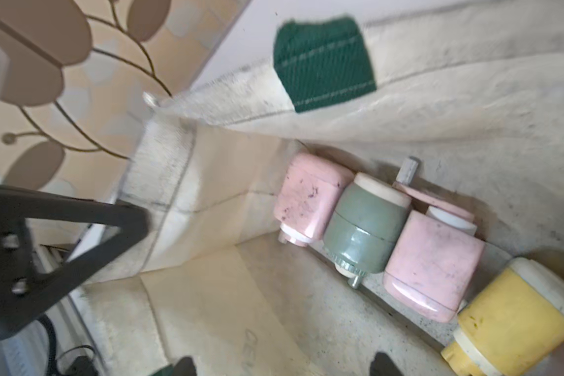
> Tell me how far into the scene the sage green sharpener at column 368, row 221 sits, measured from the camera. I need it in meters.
0.263 meters.
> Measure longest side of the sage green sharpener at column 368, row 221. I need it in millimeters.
77 millimeters.
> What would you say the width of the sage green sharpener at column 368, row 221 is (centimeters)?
5.3 centimeters.
